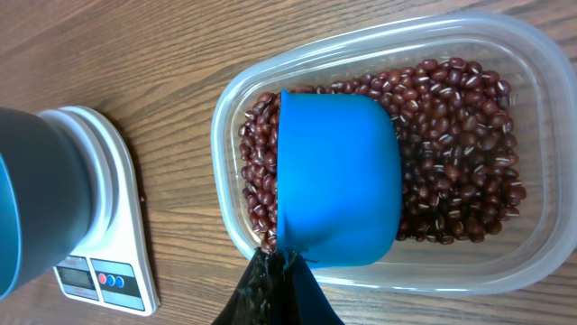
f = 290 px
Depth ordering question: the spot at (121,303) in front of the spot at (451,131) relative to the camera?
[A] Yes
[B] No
[B]
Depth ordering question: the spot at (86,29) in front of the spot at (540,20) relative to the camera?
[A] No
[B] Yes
[A]
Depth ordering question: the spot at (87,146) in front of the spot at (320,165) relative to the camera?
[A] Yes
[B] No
[B]
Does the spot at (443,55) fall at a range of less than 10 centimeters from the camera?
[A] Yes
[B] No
[B]
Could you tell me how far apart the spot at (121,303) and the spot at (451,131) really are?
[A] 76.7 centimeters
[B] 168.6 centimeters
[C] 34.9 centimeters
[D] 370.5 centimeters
[C]
